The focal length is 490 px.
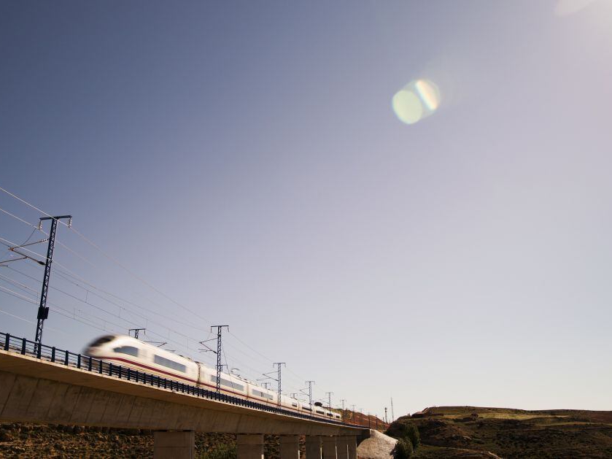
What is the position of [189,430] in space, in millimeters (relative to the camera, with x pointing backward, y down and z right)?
(-38307, 16039, -9405)

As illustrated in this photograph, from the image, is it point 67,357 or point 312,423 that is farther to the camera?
point 312,423

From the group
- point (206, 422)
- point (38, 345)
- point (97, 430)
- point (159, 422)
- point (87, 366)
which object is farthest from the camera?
point (97, 430)

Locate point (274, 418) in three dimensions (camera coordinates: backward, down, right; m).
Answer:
(-55.78, 21.78, -3.74)

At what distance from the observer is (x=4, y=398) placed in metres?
21.2

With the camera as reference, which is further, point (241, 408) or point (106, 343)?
point (241, 408)

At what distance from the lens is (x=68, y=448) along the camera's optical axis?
57.5 metres

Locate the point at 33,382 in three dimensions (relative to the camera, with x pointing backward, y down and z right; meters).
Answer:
(-22.84, 7.41, -13.25)

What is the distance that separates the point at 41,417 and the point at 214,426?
21.2 m

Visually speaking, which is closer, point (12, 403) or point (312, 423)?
point (12, 403)

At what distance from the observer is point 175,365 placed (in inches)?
1637

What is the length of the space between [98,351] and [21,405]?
1268 centimetres

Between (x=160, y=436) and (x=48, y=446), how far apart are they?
89.9 feet

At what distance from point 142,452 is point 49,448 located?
14809 mm

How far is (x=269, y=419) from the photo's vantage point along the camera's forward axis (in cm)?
5541

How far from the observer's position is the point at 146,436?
7045 centimetres

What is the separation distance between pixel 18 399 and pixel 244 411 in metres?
27.8

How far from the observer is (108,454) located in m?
62.2

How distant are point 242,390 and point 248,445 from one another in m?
5.97

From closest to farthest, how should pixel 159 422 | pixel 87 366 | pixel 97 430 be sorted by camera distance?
pixel 87 366, pixel 159 422, pixel 97 430

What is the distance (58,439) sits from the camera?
56946mm

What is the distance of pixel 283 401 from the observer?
224ft

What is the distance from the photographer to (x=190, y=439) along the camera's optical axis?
37943 mm
